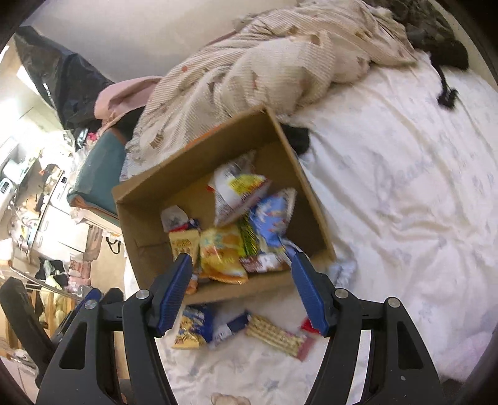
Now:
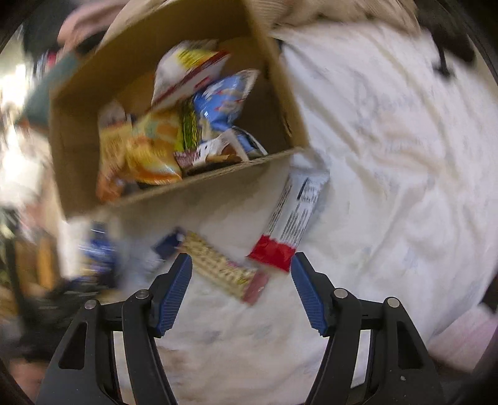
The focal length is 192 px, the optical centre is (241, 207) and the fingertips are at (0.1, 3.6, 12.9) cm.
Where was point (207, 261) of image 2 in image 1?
[270, 334]
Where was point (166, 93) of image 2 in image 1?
[227, 213]
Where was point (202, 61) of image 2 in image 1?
[252, 188]
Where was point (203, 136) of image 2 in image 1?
[261, 247]
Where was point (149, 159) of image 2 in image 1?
[221, 265]
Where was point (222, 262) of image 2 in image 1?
[281, 333]
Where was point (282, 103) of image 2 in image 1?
[316, 214]
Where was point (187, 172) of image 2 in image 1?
[252, 275]
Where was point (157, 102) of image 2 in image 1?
[220, 220]
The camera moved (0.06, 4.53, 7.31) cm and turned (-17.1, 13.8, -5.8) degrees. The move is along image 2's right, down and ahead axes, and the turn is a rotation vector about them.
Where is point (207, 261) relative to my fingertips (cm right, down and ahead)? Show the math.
In image 1: (270, 334)
Lens distortion: too large to triangulate
Estimated depth ≈ 18.1 cm
Right of the camera ≈ -3.3 cm
Down from the camera ≈ 5.3 cm
From the fingertips = (right, down, depth) - fingertips = (-3.3, 5.3, 18.1) - (0.1, 3.6, 12.9) = (-3.4, 1.7, 5.2) cm
Would closing now pinch that exact spot? no
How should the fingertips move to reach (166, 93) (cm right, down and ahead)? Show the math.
In image 1: (227, 213)
Lens distortion: too large to triangulate
Estimated depth ≈ 15.8 cm
Right of the camera ≈ -7.5 cm
Down from the camera ≈ -11.4 cm
From the fingertips = (right, down, depth) - fingertips = (-7.5, -11.4, 15.8) - (0.1, 3.6, 12.9) = (-7.6, -15.0, 2.9) cm
Would closing now pinch that exact spot? no
